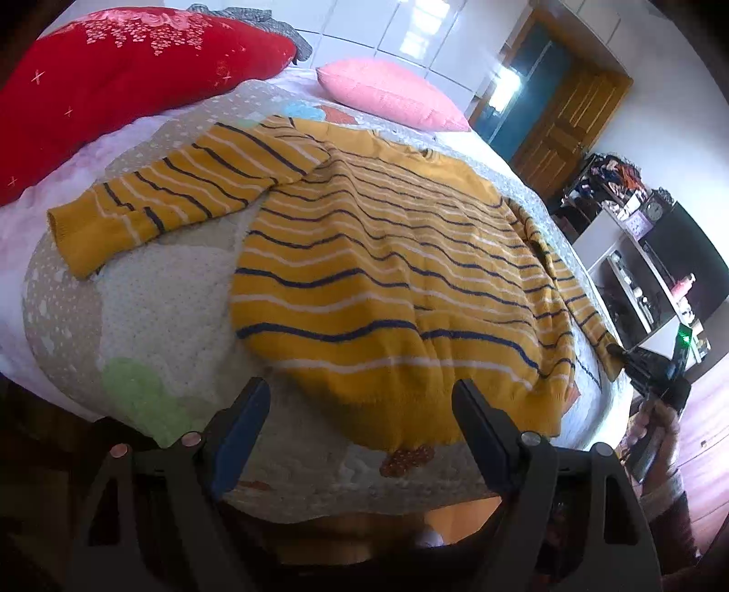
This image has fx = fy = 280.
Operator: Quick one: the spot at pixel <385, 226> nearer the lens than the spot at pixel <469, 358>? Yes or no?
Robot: no
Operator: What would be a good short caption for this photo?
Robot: Knit sweater laid out on a bed
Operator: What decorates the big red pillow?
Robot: It has pale, whitish motifs, including a cluster of small shapes and some scattered star-like marks.
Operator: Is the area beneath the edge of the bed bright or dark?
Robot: Mostly dark and shadowy
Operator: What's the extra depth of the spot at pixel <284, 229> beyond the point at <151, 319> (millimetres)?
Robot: The spot at pixel <284, 229> sits 73 mm further back.
